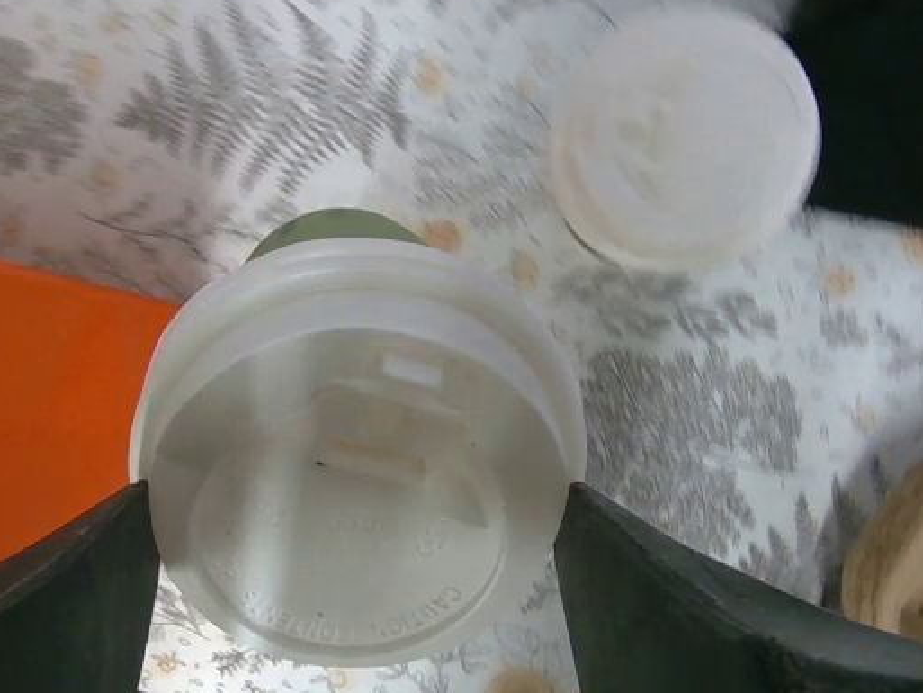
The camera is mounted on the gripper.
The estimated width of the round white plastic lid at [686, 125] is 3.4 inches.
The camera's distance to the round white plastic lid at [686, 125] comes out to 10.3 inches.
